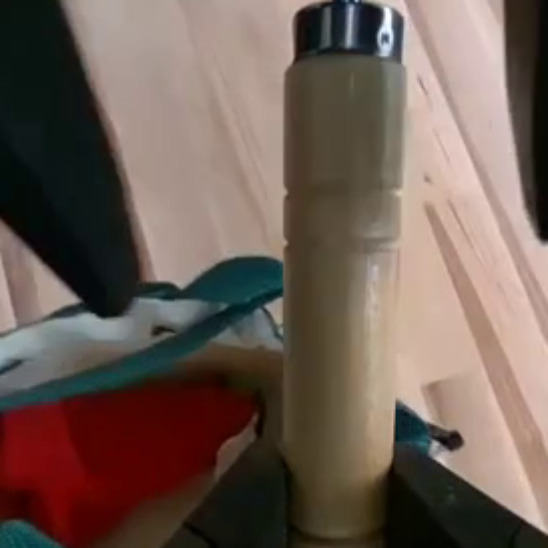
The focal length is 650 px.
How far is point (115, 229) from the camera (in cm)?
8.8
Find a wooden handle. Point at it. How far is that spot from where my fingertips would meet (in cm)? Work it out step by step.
Where the fingertips would meet: at (342, 463), depth ≈ 10.9 cm
Wooden handle: at (332, 492), depth ≈ 9.5 cm
Forward = object depth - fingertip depth = 9.5 - 10.9 = -1.4 cm
Right of the fingertips ≈ -0.3 cm
Down from the fingertips ≈ 0.2 cm
Total distance = √(forward² + right² + down²) = √((-1.4)² + (-0.3)² + 0.2²) = 1.4 cm
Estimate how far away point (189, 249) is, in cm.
40.9
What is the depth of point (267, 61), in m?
0.447
